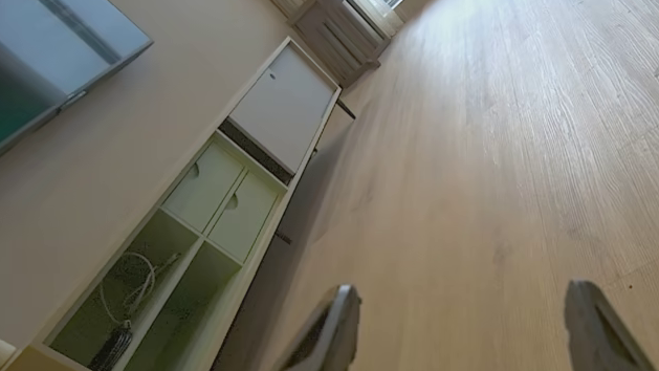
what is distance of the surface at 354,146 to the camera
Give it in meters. ~2.474 m
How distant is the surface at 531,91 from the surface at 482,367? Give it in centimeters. ~84.5 cm
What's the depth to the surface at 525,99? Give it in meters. ~1.362 m
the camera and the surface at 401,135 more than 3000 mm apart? no
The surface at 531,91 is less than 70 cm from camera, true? no
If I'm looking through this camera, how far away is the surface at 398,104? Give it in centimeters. ~237.3 cm
